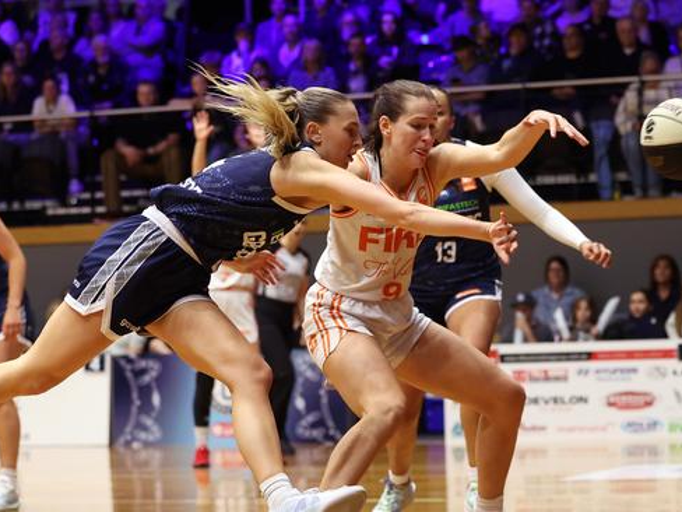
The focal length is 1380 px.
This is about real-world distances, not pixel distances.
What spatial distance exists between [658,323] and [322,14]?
478cm

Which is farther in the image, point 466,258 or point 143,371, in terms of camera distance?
point 143,371

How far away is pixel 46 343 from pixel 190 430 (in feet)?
24.7

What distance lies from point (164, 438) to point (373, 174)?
301 inches

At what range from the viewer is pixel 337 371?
466 centimetres

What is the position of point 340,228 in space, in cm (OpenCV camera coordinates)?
(0, -10, 492)

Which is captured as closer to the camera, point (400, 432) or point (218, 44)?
point (400, 432)

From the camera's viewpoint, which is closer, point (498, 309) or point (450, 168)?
point (450, 168)

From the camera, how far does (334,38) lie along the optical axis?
13.7 m

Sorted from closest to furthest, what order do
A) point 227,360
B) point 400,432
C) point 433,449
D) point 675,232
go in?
point 227,360 < point 400,432 < point 433,449 < point 675,232

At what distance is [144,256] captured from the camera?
15.2 feet

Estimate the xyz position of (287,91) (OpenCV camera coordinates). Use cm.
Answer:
(-18, -55, 463)

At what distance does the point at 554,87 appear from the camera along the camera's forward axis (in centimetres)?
1218

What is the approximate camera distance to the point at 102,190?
13.4 meters

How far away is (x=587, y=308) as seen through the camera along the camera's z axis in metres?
11.8

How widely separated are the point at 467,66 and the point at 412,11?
50.1 inches

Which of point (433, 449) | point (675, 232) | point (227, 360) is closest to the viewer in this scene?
point (227, 360)

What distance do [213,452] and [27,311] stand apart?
13.2ft

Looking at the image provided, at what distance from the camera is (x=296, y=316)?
11.7m

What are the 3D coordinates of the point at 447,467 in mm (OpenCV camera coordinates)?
(690, 1368, 8921)

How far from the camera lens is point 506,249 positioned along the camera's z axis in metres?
3.91

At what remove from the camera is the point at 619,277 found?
12920 millimetres

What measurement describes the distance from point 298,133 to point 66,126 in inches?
363
